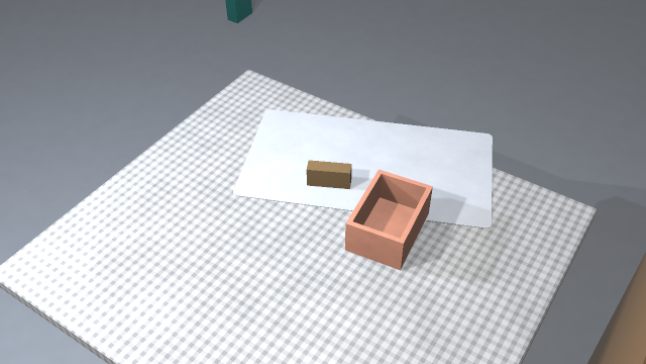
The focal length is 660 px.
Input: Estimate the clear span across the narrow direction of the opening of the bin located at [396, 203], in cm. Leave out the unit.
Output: 7.8
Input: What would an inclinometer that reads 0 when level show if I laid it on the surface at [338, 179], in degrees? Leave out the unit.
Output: 90
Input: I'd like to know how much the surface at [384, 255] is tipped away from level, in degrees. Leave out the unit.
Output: 90
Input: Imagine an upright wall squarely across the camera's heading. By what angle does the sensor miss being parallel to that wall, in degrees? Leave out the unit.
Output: 45
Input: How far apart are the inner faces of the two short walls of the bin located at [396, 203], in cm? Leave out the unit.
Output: 11.7
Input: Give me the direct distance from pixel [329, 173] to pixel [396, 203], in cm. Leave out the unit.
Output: 12.5
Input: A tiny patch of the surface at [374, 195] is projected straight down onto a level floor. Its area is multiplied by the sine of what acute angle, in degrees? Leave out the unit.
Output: 2
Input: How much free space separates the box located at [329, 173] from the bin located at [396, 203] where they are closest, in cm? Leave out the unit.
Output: 4.8
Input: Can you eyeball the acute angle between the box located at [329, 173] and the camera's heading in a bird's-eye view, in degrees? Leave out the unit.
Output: 82
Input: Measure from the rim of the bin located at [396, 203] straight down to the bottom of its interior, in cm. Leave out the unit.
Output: 5.6
